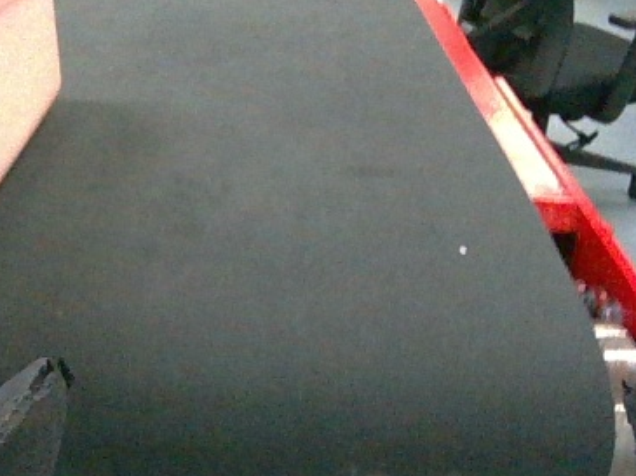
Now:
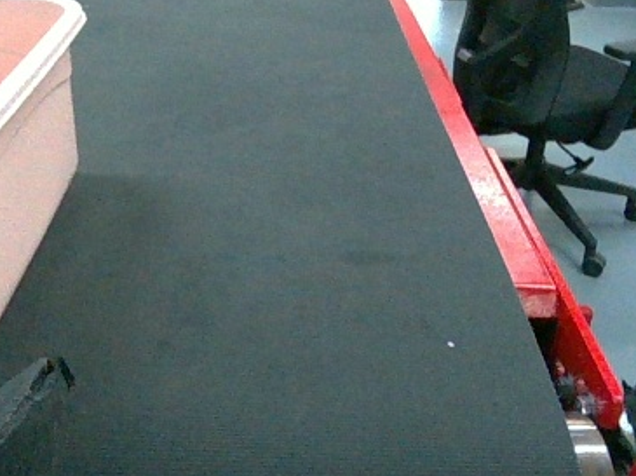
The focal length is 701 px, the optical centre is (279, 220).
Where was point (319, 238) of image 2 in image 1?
[319, 156]
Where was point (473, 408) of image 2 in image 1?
[488, 311]
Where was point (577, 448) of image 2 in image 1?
[606, 355]
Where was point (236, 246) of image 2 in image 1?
[230, 164]
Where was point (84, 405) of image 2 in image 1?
[61, 308]
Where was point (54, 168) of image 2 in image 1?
[34, 77]
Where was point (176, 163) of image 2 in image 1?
[168, 92]
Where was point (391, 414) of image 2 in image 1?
[399, 316]
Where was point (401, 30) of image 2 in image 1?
out of view
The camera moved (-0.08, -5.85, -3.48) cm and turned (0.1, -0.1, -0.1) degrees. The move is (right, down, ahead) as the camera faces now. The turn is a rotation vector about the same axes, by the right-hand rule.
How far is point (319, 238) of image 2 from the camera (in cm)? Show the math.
Same point in image 1: (319, 156)
Lens distortion: small
With the camera's turn undone = (319, 156) rotated by (-0.1, 0.1, 0.1) degrees = (320, 157)
Parallax in y = 157 - 238 = -81 px
Pixels from centre = 157 - 220 = -63 px
Depth = (focal length · move down - pixels from centre · move ahead) / parallax = (701 · (-5.85) - (-63) · (-3.48)) / (-81) = (-4100.85 - 219.24) / (-81) = -4320.09 / (-81) = 53.3 cm
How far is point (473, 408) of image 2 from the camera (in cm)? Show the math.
Same point in image 1: (488, 311)
Lens distortion: small
With the camera's turn undone = (488, 311) rotated by (-0.1, 0.1, 0.1) degrees = (489, 313)
Parallax in y = 313 - 408 = -95 px
Pixels from centre = 313 - 220 = 93 px
Depth = (focal length · move down - pixels from centre · move ahead) / parallax = (701 · (-5.85) - 93 · (-3.48)) / (-95) = (-4100.85 - (-323.64)) / (-95) = -3777.21 / (-95) = 39.8 cm
